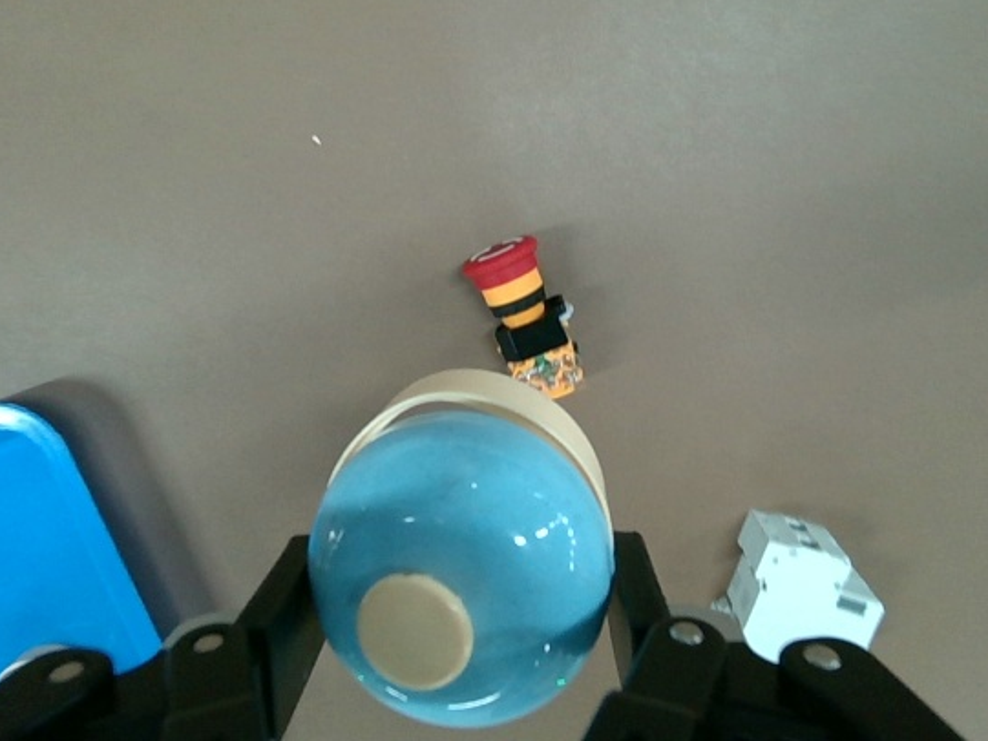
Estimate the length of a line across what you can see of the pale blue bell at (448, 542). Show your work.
Real span ≈ 5.6 cm
Opposite edges: (322, 501), (608, 596)
Span in the image = √((608 − 322)² + (596 − 501)²) = 301 px
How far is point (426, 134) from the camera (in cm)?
34.8
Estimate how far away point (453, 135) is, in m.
0.347
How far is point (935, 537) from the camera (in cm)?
37.1
